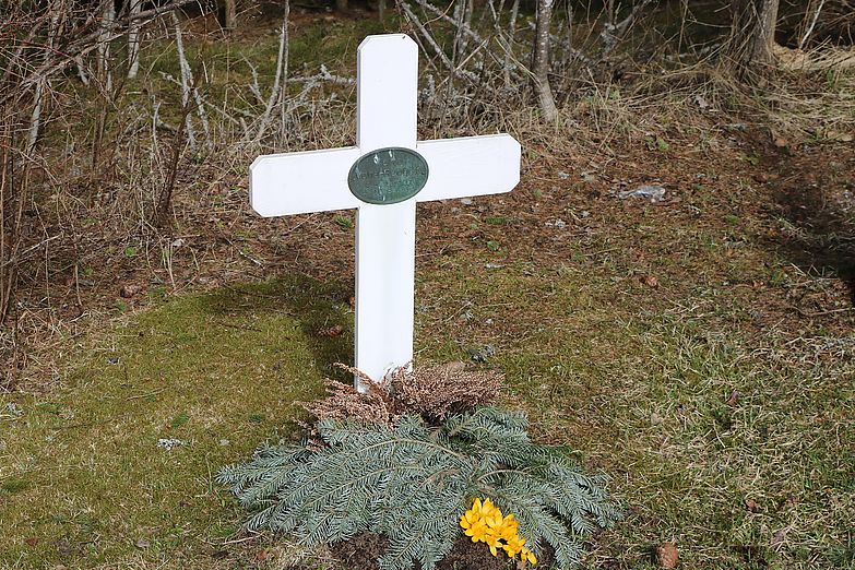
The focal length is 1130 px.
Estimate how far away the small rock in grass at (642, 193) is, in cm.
673.0
